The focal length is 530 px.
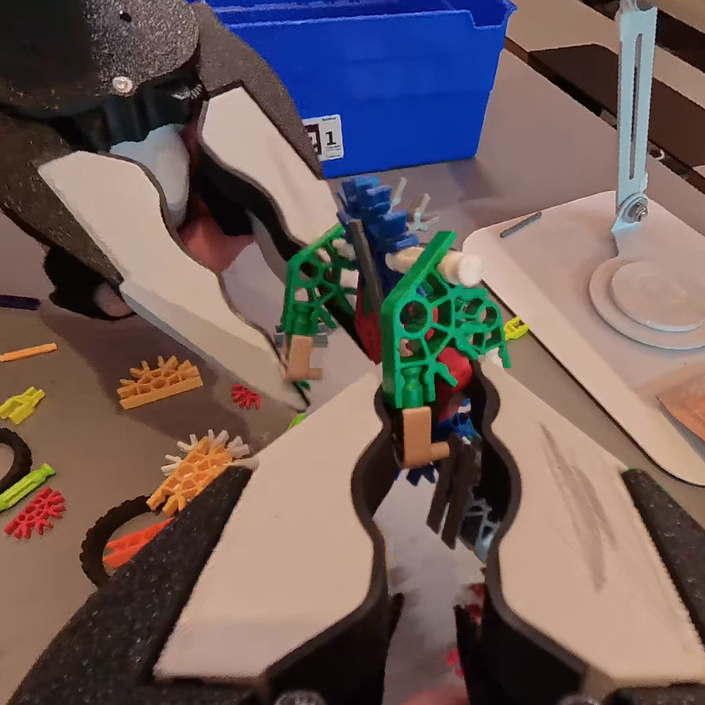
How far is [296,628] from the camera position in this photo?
0.066 metres

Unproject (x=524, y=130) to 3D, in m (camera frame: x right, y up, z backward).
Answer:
(0.154, 0.188, -0.474)

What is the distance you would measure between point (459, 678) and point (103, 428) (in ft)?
0.653

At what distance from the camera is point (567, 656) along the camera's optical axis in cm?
5.7

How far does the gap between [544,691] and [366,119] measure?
39.3cm

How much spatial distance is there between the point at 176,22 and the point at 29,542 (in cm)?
20.3

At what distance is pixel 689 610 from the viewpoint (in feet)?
0.197

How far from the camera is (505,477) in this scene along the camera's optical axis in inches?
3.79

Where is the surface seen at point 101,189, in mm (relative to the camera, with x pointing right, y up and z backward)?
(-72, 46, -185)

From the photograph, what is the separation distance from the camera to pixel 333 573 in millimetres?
73

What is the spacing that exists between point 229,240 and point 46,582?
0.504 ft

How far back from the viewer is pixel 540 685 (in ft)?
0.206

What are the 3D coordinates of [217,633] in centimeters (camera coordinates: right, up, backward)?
(-1.6, -3.6, -6.7)

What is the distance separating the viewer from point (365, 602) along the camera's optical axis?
0.223ft

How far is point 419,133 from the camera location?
41.7cm

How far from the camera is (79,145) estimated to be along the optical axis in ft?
0.656
